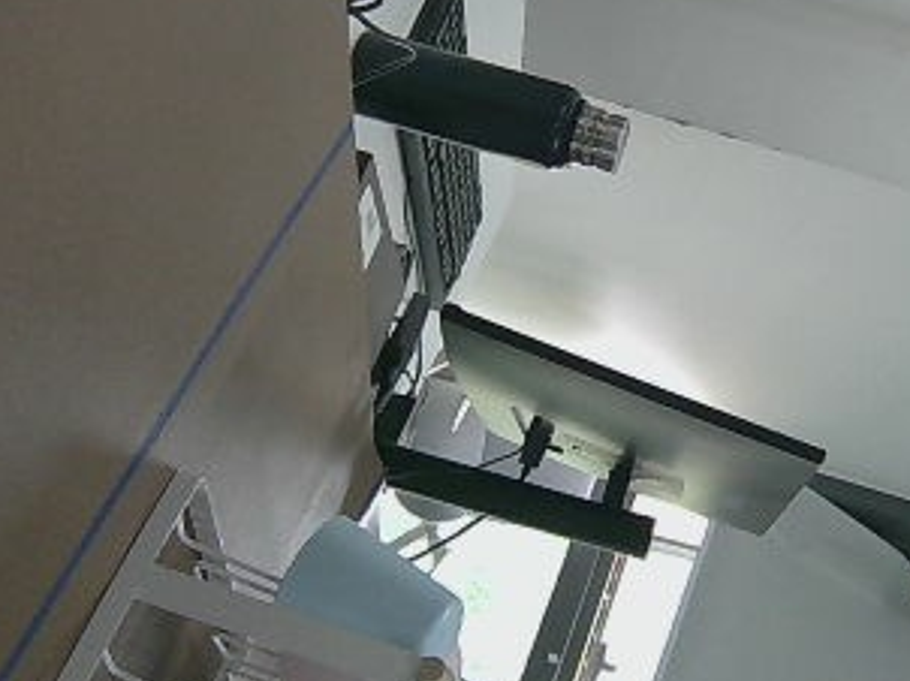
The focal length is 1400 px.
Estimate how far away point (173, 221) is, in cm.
64.4
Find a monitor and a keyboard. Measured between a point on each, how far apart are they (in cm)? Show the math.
Monitor: at (709, 459), depth ≈ 116.9 cm
Keyboard: at (435, 182), depth ≈ 139.6 cm
Difference in the image plane ≈ 36.2 cm
Depth difference = 139.6 − 116.9 = 22.7 cm
Total distance = √(difference in the image plane² + depth difference²) = √(36.2² + 22.7²) = 42.7 cm
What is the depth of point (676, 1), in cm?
262.7
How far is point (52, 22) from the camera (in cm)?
49.8
